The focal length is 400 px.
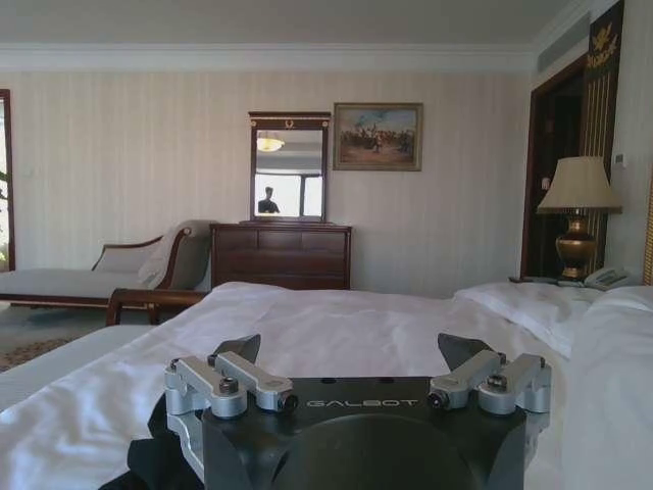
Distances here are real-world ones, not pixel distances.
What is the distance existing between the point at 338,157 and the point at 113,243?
228.0 cm

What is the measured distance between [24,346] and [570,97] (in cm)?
446.4

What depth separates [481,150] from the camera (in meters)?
3.57

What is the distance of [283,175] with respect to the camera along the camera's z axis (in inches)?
143.92

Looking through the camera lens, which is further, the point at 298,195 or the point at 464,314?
the point at 298,195

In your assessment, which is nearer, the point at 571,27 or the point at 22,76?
the point at 571,27

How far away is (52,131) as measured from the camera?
377.7 cm

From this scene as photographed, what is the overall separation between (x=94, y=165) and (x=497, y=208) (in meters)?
3.76

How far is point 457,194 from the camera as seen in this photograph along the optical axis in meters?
3.61

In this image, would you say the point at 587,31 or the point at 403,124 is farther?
the point at 403,124

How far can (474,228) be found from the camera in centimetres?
362.1

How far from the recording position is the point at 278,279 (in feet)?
10.72

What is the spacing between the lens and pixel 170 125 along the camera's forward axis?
146.16 inches

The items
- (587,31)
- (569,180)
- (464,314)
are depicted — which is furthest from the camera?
(587,31)

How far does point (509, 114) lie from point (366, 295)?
2754 millimetres

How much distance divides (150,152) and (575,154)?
3.71 m

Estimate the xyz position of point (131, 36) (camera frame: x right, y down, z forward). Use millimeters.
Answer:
(-1692, -1852, 3437)

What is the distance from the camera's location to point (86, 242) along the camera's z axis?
3.84 metres

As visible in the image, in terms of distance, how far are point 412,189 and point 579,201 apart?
5.182 feet

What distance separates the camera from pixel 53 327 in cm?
321.4

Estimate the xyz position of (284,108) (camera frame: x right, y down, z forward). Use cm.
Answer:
(-39.3, -129.3, 364.6)

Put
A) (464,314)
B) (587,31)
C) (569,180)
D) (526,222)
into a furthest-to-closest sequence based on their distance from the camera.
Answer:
1. (526,222)
2. (587,31)
3. (569,180)
4. (464,314)

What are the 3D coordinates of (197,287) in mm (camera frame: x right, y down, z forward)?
(-1179, 330, 3645)
